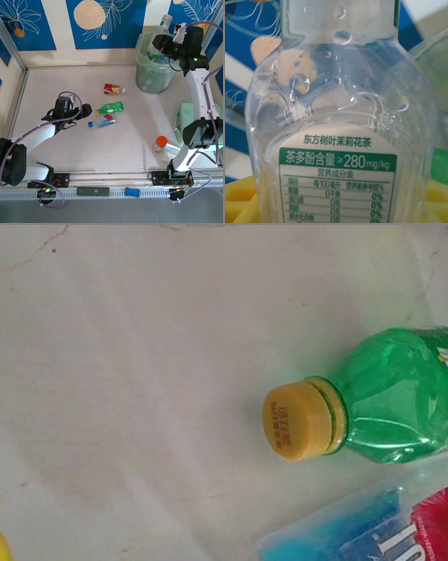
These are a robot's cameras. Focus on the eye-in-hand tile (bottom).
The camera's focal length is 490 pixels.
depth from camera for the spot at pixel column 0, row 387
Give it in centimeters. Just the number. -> 16.4
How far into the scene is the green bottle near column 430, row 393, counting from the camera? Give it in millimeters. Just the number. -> 194
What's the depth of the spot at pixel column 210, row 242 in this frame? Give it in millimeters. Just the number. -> 215
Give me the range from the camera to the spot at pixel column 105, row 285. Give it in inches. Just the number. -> 7.4
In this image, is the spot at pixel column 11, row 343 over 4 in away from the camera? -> yep
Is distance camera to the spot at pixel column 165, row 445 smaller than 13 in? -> yep
